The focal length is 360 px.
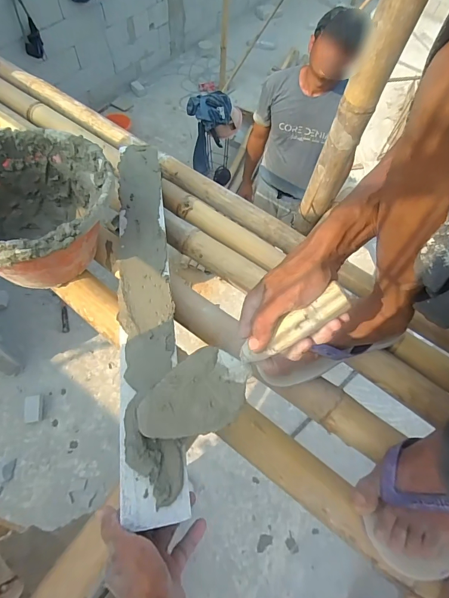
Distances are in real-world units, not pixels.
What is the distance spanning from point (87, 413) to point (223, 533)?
3.114 ft

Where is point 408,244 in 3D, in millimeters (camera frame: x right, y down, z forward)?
(179, -59, 341)

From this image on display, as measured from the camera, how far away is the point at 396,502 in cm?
50.4

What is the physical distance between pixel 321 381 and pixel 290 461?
12.3 centimetres

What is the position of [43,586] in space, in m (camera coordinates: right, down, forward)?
(-0.216, 0.328, 0.505)

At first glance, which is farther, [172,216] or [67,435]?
[67,435]

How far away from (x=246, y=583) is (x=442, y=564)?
182.8 centimetres

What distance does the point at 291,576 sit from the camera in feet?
6.706

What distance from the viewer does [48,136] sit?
53.3 cm

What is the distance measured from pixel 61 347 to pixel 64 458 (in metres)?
0.625

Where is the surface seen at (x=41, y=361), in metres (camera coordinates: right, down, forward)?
(-1.117, 0.325, 2.312)

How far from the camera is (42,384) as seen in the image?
2.254 m

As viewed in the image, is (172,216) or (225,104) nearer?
(172,216)

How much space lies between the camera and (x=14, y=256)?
437 millimetres

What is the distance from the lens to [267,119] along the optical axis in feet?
4.873

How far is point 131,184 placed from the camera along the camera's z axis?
0.625m

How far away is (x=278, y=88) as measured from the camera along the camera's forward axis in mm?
1370

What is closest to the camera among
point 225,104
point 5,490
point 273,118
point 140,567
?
point 140,567

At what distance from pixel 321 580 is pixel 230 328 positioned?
199.4cm

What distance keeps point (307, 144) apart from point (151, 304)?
4.045ft

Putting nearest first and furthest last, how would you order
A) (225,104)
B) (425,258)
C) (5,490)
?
(425,258), (5,490), (225,104)

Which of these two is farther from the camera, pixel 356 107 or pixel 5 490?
pixel 5 490

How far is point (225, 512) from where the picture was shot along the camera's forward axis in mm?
2076
